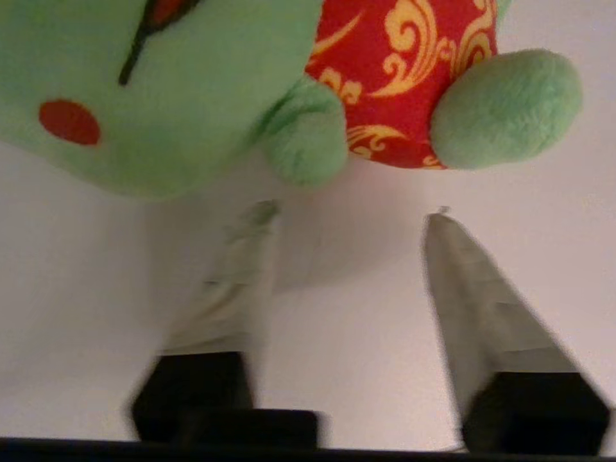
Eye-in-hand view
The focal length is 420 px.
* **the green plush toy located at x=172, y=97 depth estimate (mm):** 110
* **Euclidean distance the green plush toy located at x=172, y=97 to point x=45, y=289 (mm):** 70
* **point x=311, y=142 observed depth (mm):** 113
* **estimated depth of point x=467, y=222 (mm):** 158
